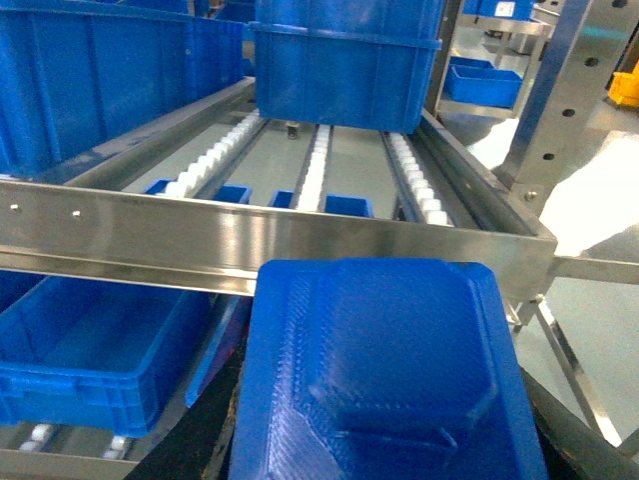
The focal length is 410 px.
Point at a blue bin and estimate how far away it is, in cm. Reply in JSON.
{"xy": [331, 57], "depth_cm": 73.2}
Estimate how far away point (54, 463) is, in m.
0.691
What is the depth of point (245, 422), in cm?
6.2
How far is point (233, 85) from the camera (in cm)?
101.9
